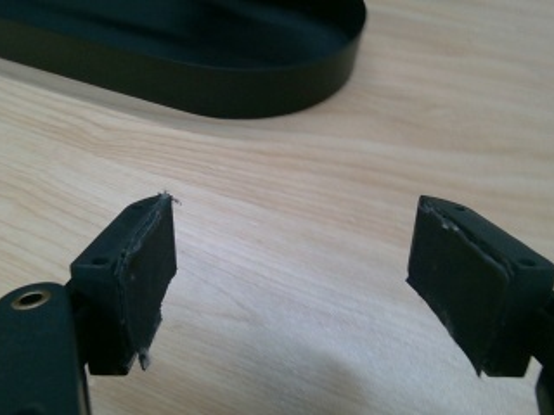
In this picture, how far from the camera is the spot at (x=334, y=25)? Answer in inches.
10.6 in

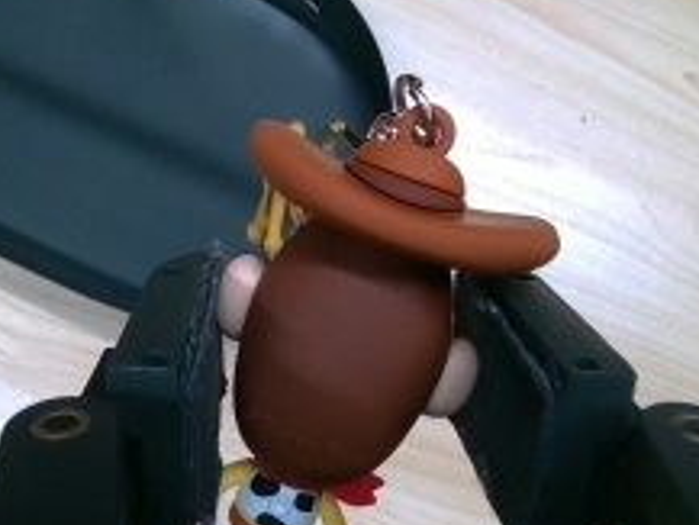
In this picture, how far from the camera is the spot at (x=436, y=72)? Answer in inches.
12.2 in

